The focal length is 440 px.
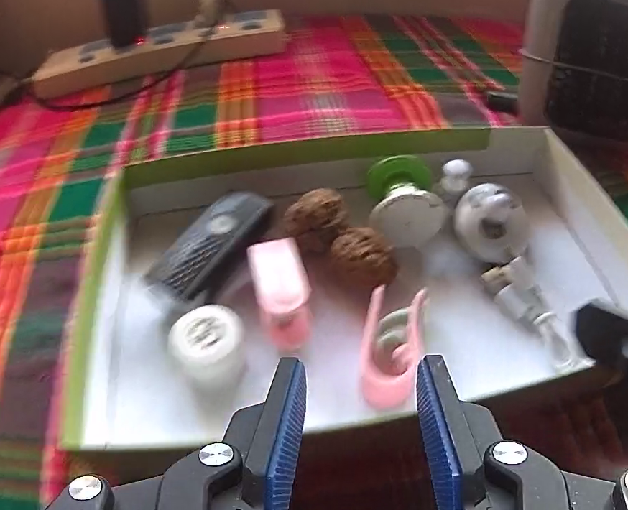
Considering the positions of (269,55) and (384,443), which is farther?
(269,55)

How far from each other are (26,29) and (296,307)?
20.39 inches

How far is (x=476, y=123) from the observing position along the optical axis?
0.292 metres

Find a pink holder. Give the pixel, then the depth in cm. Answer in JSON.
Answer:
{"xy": [279, 295], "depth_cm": 16.3}

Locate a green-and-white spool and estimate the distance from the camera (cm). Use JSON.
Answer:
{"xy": [403, 197], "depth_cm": 18.7}

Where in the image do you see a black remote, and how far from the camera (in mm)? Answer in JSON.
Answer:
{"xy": [210, 248], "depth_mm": 183}

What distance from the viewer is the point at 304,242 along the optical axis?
7.55 inches

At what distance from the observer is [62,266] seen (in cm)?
21.1

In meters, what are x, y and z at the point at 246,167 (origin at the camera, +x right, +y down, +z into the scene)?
(-0.034, -0.044, 0.218)

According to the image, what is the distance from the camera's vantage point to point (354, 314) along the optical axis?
18.5 cm

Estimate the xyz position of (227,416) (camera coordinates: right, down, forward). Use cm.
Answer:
(-3.3, 6.0, 15.5)

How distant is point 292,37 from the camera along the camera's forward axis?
1.357 feet

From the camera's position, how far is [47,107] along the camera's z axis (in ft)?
1.147

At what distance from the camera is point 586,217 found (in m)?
0.197

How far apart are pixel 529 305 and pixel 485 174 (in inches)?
3.73

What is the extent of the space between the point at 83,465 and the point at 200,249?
10.3 centimetres

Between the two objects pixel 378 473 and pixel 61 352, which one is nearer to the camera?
pixel 378 473

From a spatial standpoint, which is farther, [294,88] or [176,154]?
[294,88]

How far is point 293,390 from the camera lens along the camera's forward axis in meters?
0.103

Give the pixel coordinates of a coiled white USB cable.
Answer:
[526,303]

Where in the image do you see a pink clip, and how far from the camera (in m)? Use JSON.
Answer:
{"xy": [389, 350], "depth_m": 0.162}

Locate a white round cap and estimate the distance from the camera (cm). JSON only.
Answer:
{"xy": [207, 342], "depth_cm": 15.6}

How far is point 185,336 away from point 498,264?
143mm
